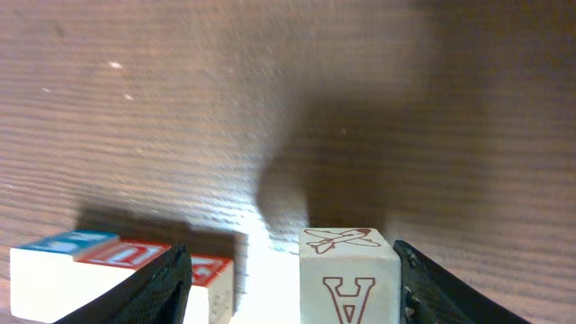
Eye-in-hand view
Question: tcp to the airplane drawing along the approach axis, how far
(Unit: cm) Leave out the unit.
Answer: 1.2

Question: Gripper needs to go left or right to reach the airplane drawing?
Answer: right

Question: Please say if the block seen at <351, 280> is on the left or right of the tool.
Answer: right

